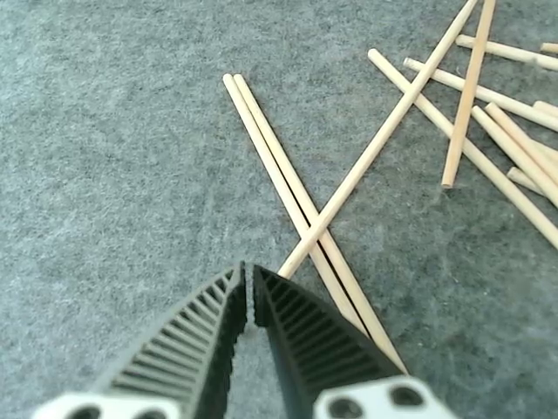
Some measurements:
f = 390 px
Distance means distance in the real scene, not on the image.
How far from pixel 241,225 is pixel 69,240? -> About 85 mm.
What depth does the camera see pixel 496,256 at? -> About 168 mm.
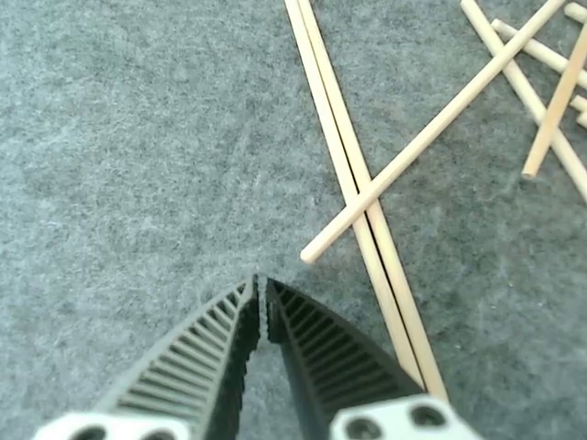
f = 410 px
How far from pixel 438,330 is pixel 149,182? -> About 122 mm.
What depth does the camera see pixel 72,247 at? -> About 155 mm.
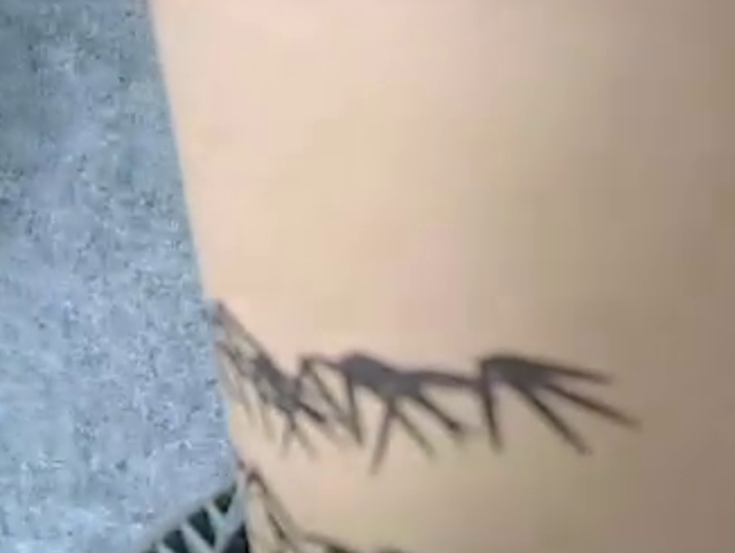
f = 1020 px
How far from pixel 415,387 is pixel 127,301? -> About 158 mm.
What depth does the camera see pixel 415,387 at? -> About 70 mm.
